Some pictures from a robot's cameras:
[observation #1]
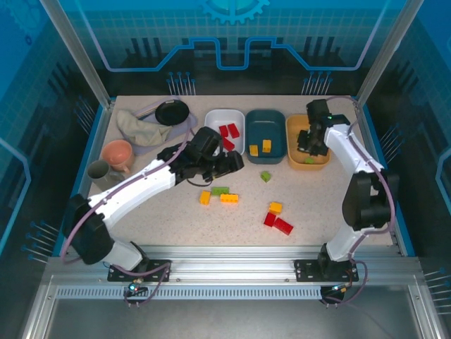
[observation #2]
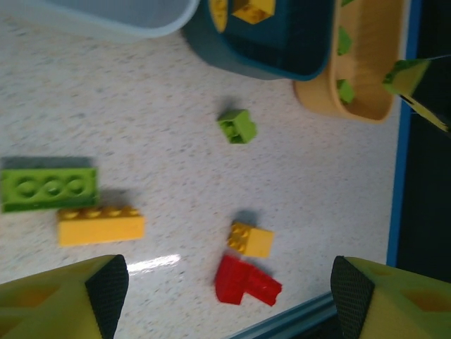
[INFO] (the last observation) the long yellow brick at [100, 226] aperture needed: 0.028 meters
